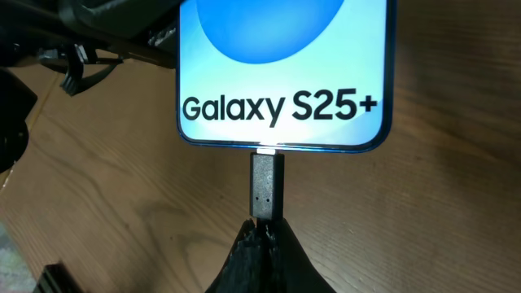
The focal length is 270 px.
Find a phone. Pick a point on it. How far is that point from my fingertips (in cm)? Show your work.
Where the fingertips would meet: pixel (257, 242), depth ≈ 9.5 cm
Phone: pixel (285, 72), depth ≈ 8.2 cm
Forward = object depth - fingertip depth = 8.2 - 9.5 = -1.3 cm
Right of the fingertips ≈ 0.9 cm
Down from the fingertips ≈ -5.8 cm
Total distance = √(forward² + right² + down²) = √((-1.3)² + 0.9² + (-5.8)²) = 6.0 cm
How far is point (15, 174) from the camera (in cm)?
65.1
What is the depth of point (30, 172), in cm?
61.7
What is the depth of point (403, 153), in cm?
24.9
